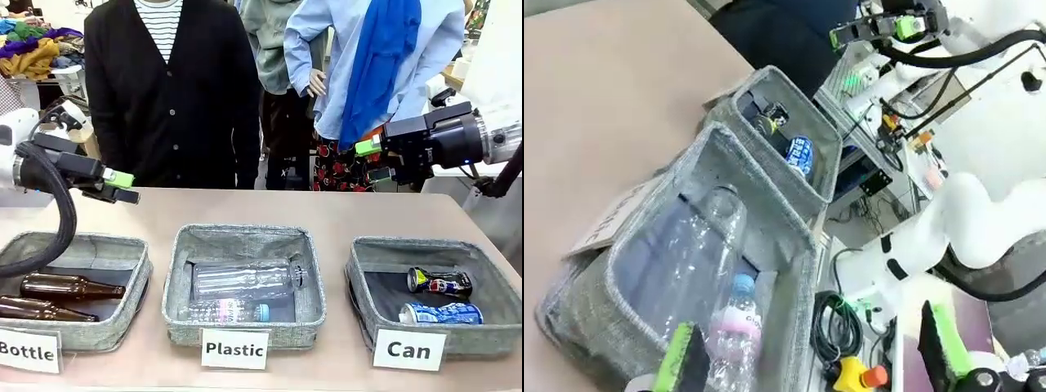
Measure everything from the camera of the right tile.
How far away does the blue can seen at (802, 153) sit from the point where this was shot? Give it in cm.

73.5 centimeters

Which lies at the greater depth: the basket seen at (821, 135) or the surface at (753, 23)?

the surface at (753, 23)

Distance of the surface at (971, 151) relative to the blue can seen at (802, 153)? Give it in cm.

267.1 centimeters

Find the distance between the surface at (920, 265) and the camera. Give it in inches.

31.8 inches

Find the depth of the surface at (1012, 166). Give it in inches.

115.4 inches

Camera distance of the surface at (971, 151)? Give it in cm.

295.3 centimeters

